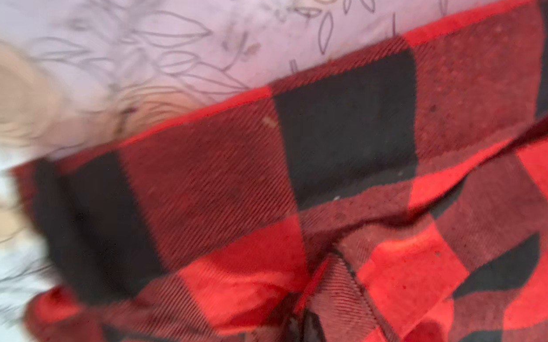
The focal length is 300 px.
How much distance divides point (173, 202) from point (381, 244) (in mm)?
71

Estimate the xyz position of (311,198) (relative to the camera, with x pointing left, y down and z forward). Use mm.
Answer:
(-12, 8, 88)

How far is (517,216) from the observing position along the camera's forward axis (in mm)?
99

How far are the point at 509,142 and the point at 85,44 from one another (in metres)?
0.130

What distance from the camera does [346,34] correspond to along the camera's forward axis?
0.082 m

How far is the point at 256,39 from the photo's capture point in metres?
0.080

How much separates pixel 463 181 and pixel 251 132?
7.6cm

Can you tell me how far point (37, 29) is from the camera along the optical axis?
0.073 metres

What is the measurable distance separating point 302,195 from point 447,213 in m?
0.057

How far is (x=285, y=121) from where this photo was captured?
7.7cm

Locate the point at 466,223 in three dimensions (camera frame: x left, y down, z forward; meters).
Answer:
(-0.071, 0.018, 0.103)

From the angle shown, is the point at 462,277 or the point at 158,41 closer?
the point at 158,41

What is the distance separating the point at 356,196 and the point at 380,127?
23mm

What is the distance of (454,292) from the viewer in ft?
0.378

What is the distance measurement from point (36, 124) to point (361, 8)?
0.092m

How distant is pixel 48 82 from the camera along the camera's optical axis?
0.261 feet

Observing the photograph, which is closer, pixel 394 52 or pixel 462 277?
pixel 394 52

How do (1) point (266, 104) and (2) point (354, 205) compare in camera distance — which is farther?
(2) point (354, 205)

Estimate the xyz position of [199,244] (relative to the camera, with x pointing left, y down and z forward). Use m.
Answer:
(0.020, 0.019, 0.086)

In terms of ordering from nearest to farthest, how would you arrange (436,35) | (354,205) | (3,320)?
1. (436,35)
2. (354,205)
3. (3,320)

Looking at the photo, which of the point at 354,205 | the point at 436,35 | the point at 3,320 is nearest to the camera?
the point at 436,35

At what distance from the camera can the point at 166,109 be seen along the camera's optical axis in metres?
0.087

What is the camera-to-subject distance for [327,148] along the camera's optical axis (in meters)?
0.082
